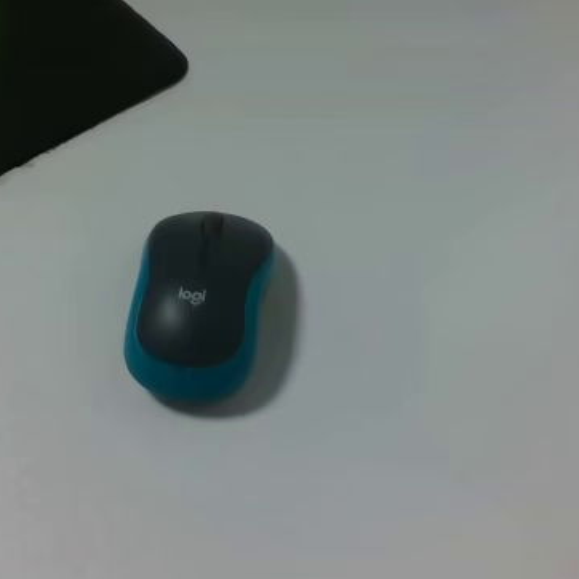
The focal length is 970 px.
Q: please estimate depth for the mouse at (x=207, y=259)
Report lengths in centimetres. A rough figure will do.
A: Roughly 40cm.
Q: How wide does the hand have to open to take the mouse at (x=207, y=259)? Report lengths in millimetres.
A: Roughly 52mm.
